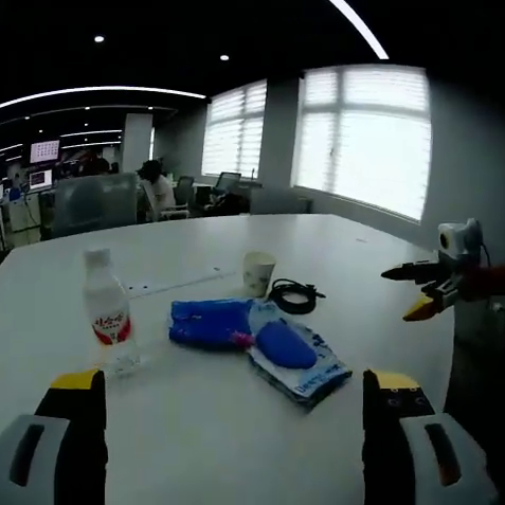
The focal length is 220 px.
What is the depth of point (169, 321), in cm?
37.6
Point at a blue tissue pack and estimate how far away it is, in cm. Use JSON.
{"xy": [288, 354], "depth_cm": 31.8}
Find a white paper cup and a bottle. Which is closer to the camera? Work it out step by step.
White paper cup: pixel (255, 272), depth ≈ 46.8 cm
Bottle: pixel (107, 299), depth ≈ 21.3 cm
Compare the depths: 21.3 < 46.8
Closer: bottle
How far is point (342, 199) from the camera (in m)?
2.197
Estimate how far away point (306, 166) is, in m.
2.530
